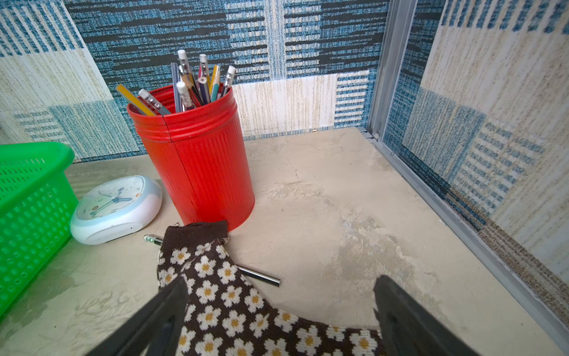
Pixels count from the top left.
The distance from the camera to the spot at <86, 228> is 24.5 cm.
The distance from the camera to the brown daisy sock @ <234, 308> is 19.6 cm.
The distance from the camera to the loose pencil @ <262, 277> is 21.9 cm.
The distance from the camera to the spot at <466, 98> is 27.0 cm.
